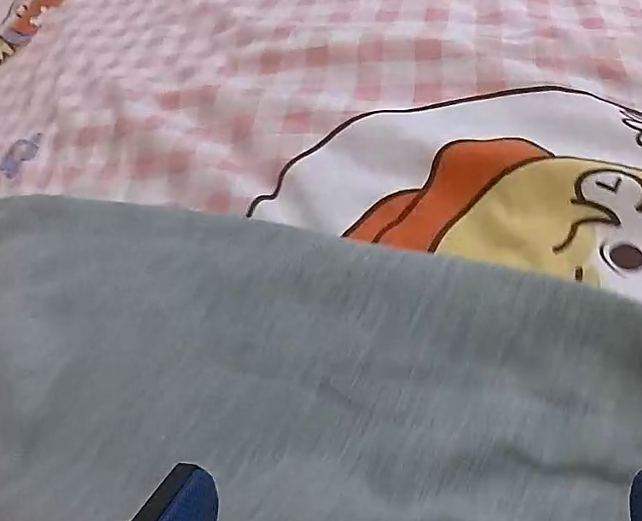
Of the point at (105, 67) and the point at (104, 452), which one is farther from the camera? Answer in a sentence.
Between the point at (104, 452) and the point at (105, 67), the greater distance from the camera belongs to the point at (105, 67).
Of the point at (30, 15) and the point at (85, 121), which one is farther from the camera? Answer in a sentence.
Between the point at (85, 121) and the point at (30, 15), the greater distance from the camera belongs to the point at (30, 15).
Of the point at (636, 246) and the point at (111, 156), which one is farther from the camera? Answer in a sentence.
Between the point at (111, 156) and the point at (636, 246), the greater distance from the camera belongs to the point at (111, 156).
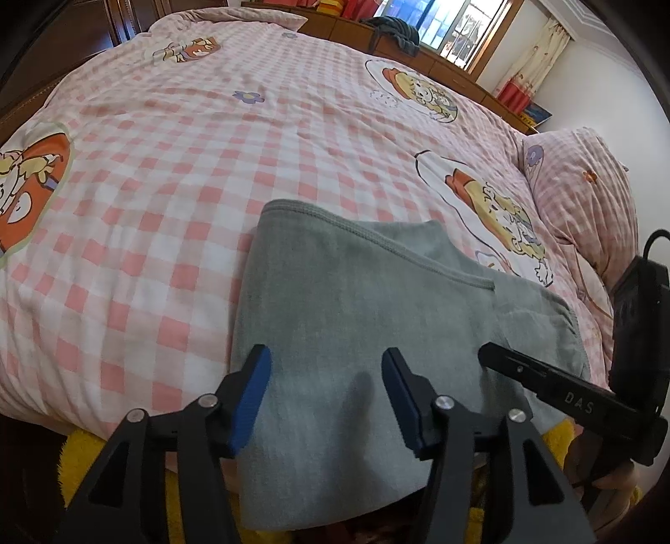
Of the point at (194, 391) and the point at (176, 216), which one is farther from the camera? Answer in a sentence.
Between the point at (176, 216) and the point at (194, 391), the greater distance from the camera belongs to the point at (176, 216).
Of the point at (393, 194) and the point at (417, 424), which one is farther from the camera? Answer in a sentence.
Between the point at (417, 424) and the point at (393, 194), the greater distance from the camera belongs to the point at (393, 194).
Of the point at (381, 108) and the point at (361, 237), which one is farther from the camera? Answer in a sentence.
Between the point at (361, 237) and the point at (381, 108), the greater distance from the camera belongs to the point at (381, 108).
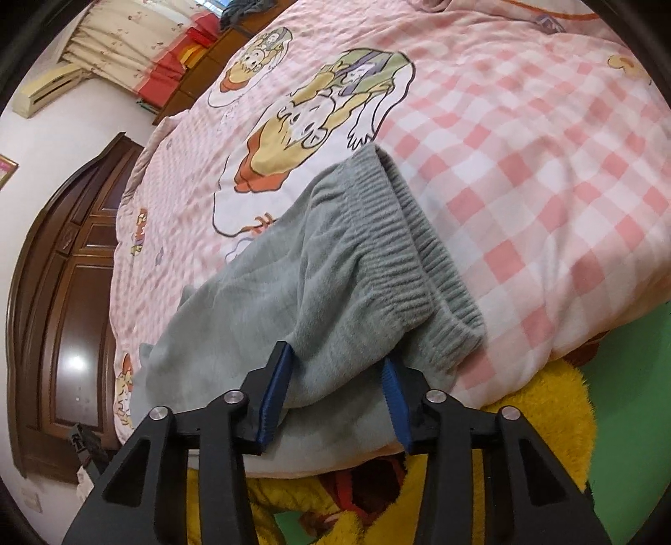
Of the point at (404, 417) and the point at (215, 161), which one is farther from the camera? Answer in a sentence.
Between the point at (215, 161) and the point at (404, 417), the greater distance from the camera belongs to the point at (215, 161).
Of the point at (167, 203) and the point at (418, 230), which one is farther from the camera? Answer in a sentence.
Between the point at (418, 230) and the point at (167, 203), the greater distance from the camera belongs to the point at (167, 203).
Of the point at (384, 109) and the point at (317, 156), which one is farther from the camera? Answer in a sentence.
Between the point at (317, 156) and the point at (384, 109), the greater distance from the camera belongs to the point at (317, 156).
